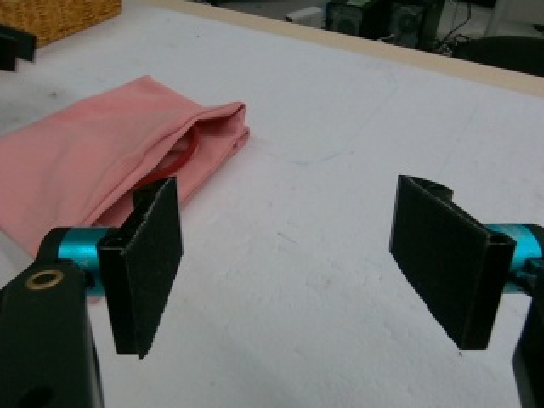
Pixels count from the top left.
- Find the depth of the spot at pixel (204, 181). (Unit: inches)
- Around 10.7 in
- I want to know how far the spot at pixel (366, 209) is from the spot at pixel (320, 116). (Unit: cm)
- Around 11.7 cm
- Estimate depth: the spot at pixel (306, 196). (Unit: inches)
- Around 10.2 in
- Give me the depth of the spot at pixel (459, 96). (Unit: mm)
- Around 346 mm
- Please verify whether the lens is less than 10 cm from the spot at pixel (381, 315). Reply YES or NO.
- NO
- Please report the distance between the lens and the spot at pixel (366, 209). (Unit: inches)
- Around 9.8 in
